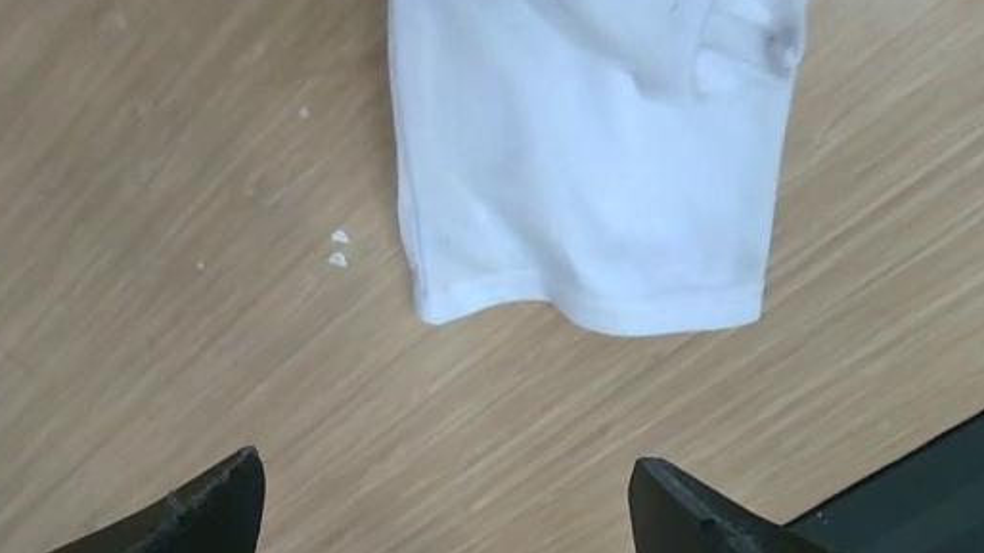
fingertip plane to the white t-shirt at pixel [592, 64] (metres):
0.166
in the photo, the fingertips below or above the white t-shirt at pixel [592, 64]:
below
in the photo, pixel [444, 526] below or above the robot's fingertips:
below
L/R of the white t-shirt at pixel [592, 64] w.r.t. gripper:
right
